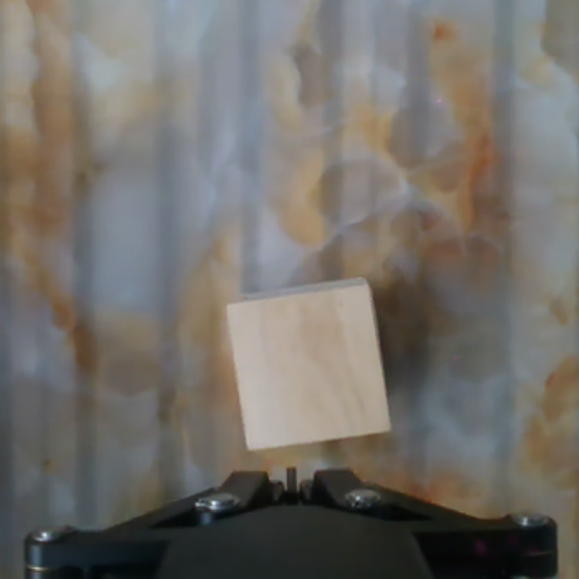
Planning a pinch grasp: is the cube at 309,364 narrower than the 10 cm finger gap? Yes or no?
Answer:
Yes
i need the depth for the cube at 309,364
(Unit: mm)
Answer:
The cube at 309,364 sits about 300 mm away.
